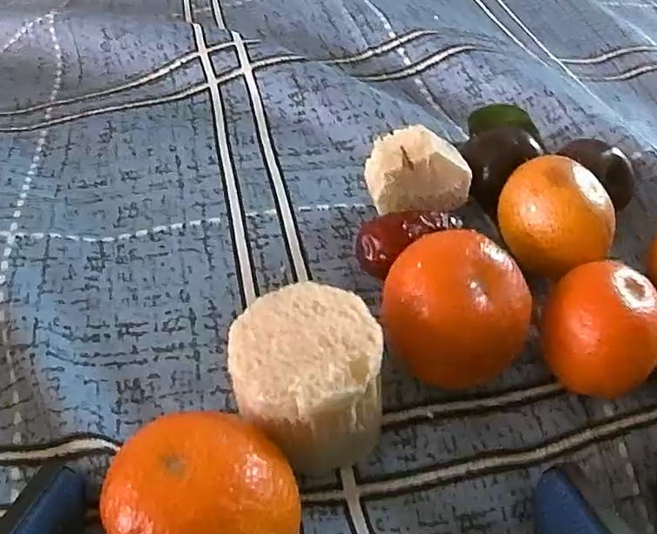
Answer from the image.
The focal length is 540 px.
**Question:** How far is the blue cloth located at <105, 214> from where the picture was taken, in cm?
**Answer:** roughly 15.8 cm

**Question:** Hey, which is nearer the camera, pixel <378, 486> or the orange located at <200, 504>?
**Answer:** the orange located at <200, 504>

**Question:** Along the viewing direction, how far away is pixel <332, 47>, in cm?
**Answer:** roughly 21.8 cm

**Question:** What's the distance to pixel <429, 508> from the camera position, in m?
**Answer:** roughly 0.106 m

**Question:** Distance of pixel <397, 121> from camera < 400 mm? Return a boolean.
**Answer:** true

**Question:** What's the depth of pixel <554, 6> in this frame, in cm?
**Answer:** roughly 26.1 cm

